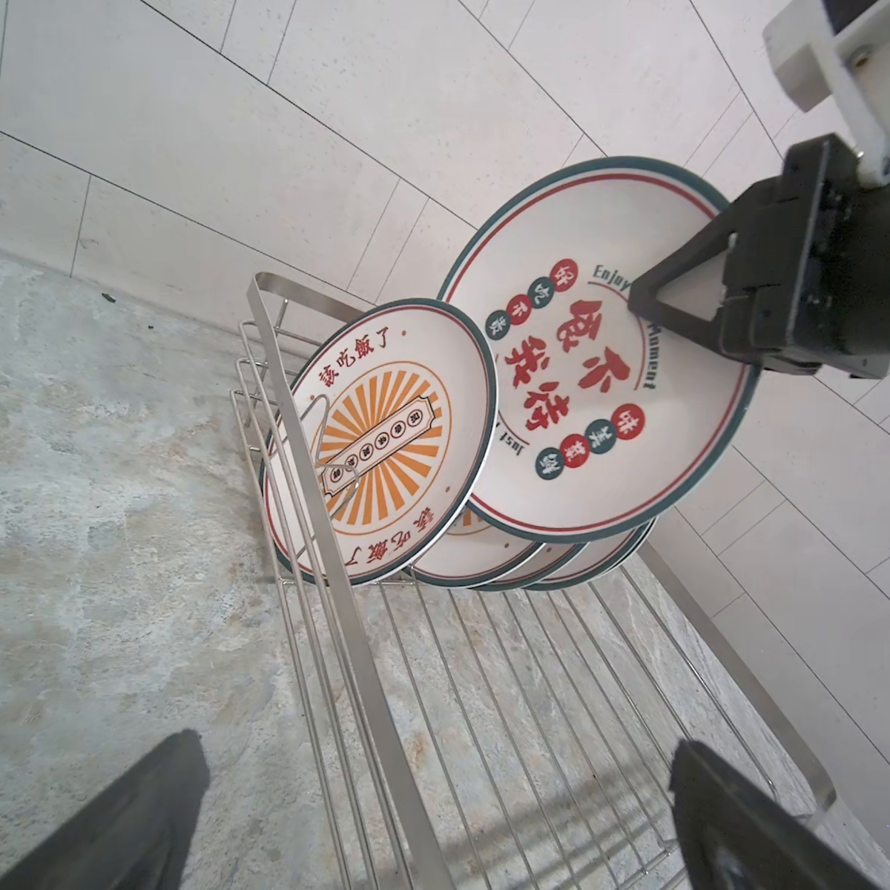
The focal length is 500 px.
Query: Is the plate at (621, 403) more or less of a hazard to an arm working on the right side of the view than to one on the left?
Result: More
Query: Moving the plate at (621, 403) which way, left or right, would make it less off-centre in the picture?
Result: Left
